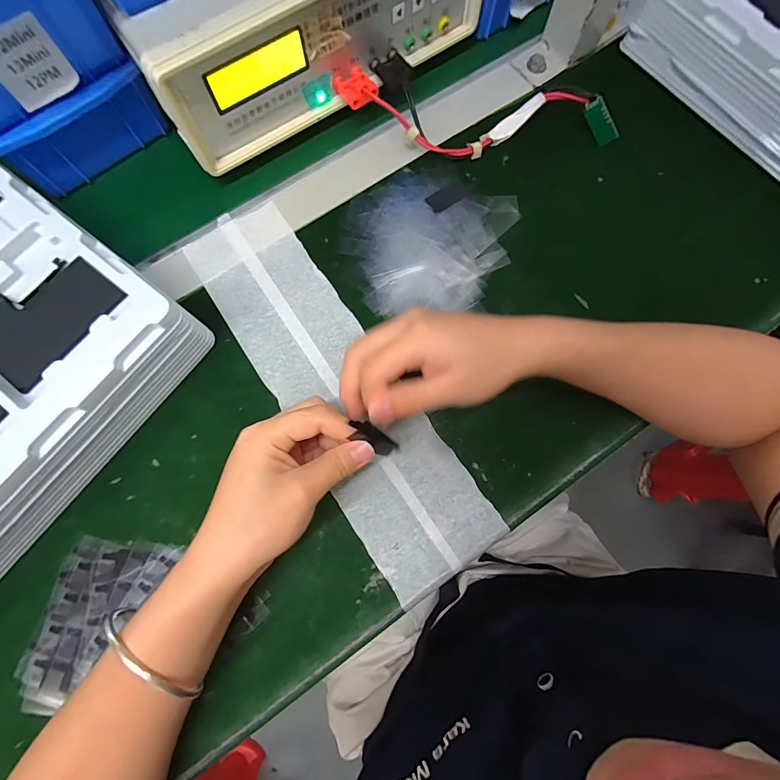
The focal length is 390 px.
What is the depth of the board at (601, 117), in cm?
33.8
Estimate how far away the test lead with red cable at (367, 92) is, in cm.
33.8
